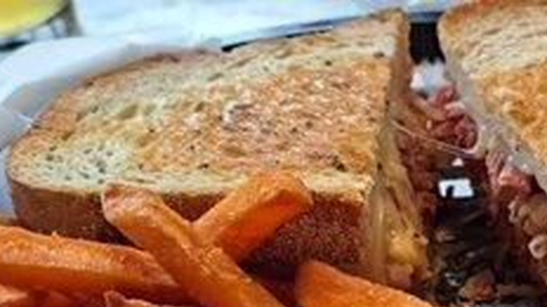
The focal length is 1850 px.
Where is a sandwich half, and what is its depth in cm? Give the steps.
Position in the image: (246, 135)
Edges: (15, 145), (425, 145)
Size in the image = 425 - 15 = 410 px
Actual size ≈ 8.5 cm
Distance = focal length × actual size / size in the image = 1850 × 8.5 / 410 = 38.4 cm
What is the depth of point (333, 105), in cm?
38.9
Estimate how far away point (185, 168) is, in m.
0.367
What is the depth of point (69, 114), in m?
0.393
